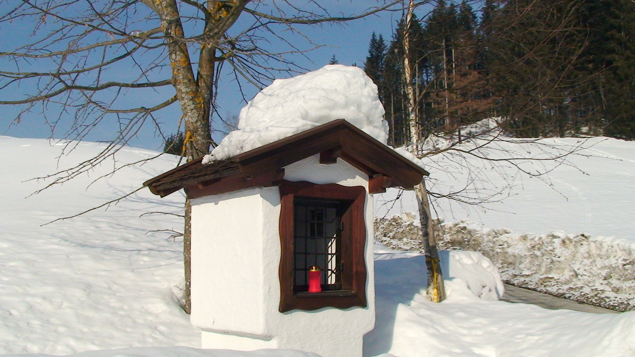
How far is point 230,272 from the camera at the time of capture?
5.49 metres

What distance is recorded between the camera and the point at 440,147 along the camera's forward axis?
9.16 meters

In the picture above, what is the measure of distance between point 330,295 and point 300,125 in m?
1.84

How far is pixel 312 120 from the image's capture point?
5.48m

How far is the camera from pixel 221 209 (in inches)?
224

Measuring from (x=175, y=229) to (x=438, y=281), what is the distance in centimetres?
628

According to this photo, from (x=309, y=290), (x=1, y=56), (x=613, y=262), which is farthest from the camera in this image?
(x=613, y=262)

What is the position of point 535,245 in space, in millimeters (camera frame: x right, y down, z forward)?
(5397, 1647, 12609)

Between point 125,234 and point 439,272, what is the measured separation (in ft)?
20.0

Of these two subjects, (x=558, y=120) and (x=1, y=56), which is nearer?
(x=1, y=56)

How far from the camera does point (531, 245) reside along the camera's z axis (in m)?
12.7

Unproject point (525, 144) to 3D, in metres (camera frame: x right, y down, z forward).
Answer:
(10.05, -1.62, 24.62)

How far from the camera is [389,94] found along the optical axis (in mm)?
10734

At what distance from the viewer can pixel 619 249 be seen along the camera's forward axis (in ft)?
37.2

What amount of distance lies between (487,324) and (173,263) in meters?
5.12

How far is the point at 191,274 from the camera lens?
20.3 ft

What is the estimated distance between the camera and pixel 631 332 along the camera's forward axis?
493 centimetres

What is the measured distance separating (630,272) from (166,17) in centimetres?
1056

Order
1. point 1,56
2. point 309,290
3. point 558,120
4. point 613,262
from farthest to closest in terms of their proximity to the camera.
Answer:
point 613,262, point 558,120, point 1,56, point 309,290

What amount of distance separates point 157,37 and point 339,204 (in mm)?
3099

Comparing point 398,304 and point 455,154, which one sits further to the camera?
point 455,154

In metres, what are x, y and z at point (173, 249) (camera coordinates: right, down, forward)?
(-2.78, 1.37, 9.84)

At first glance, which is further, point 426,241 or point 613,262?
point 613,262
